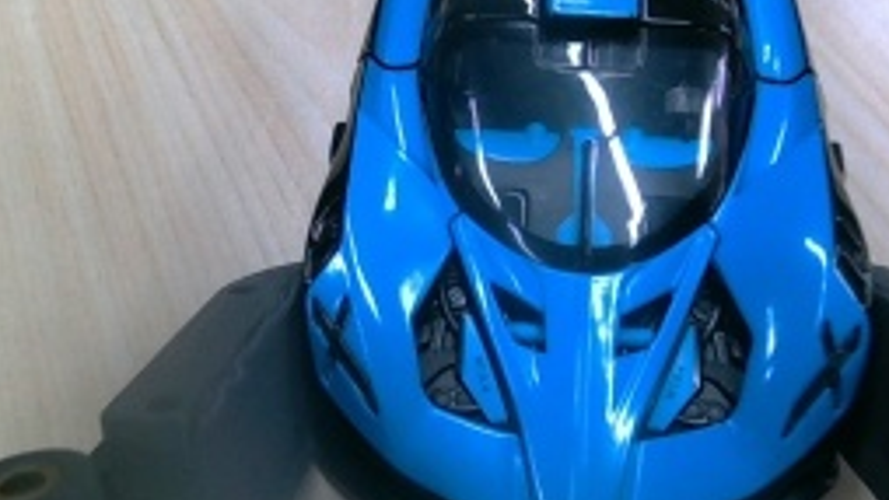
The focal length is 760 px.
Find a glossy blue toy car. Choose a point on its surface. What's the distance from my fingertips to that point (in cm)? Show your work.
Where the fingertips would meet: pixel (562, 327), depth ≈ 11.2 cm
Glossy blue toy car: pixel (589, 263), depth ≈ 7.6 cm
Forward = object depth - fingertip depth = 7.6 - 11.2 = -3.6 cm
Right of the fingertips ≈ 0.0 cm
Down from the fingertips ≈ -0.9 cm
Straight-line distance = √(forward² + right² + down²) = √((-3.6)² + 0.0² + (-0.9)²) = 3.7 cm
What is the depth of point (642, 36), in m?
0.082
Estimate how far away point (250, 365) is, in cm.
7.2
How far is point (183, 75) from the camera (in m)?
0.137
